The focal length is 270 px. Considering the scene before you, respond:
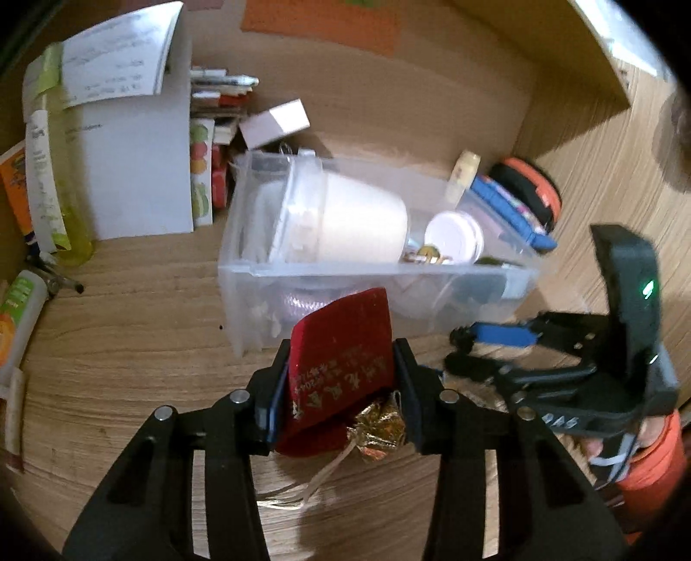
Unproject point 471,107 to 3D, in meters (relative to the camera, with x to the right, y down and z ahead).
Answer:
(0.216, -0.294, 0.346)

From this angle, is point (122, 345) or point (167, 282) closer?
point (122, 345)

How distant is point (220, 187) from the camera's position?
235 mm

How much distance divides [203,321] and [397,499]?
0.168 meters

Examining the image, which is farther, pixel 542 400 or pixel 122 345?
pixel 122 345

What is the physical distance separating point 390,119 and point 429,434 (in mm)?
395

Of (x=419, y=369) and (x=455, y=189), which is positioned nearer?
(x=419, y=369)

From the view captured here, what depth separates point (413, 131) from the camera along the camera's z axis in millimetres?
361

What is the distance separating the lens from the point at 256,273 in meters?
0.107

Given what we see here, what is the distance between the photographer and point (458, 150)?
15.97 inches

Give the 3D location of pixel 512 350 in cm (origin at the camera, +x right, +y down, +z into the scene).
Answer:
(15.9, 6.8, 20.9)

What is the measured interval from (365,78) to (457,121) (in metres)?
0.180

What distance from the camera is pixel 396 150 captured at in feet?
1.243

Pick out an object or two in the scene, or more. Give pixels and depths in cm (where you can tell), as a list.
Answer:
- red pouch (341,328): 9.8 cm
- orange-black case (531,194): 34.4 cm
- gold tassel (380,423): 9.0 cm
- clear bin (242,302)
- yellow-green bottle (48,186)

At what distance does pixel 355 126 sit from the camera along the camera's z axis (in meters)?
0.333

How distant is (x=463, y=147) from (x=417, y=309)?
1.263ft

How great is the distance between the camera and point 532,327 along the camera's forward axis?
17.2 cm

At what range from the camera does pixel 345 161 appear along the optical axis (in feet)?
0.778
